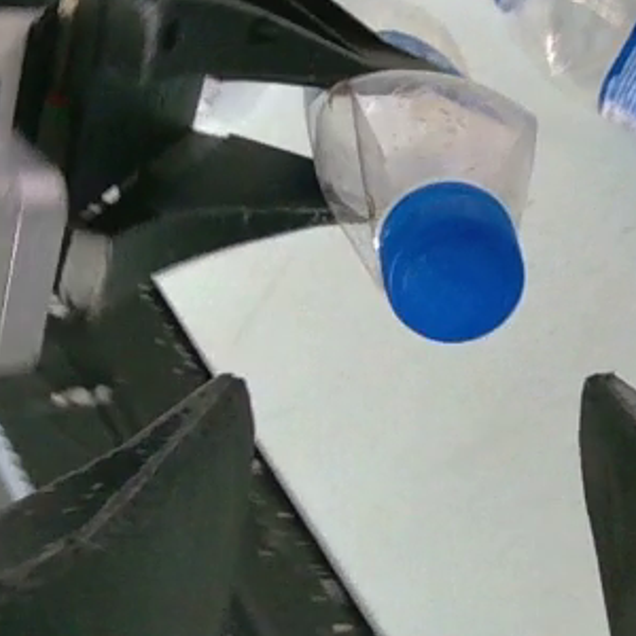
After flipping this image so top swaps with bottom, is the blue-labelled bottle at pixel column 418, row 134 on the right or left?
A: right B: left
A
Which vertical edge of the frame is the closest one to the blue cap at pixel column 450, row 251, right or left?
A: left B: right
B
